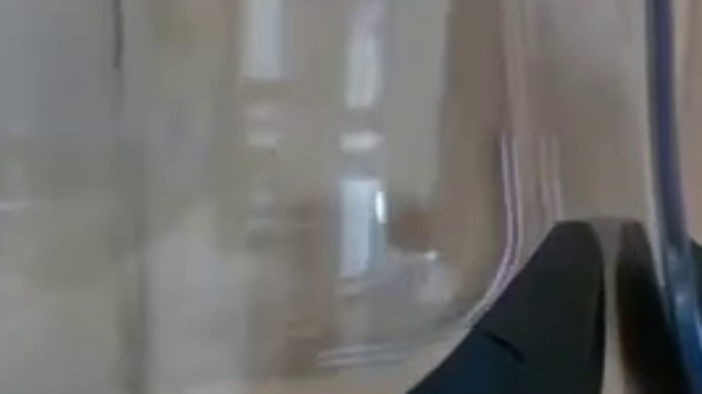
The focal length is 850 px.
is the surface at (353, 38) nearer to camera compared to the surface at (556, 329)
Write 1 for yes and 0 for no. 0
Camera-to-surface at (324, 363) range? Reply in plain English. Roughly 0.171m from the viewpoint.
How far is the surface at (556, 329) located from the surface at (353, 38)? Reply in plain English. Roughly 0.094m in a straight line.
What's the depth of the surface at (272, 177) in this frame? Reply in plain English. Around 0.165m.
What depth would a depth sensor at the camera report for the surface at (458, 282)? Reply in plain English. The depth is 0.165m.
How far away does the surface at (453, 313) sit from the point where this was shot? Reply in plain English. 0.166m or so.
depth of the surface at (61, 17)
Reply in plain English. Close to 0.163m.
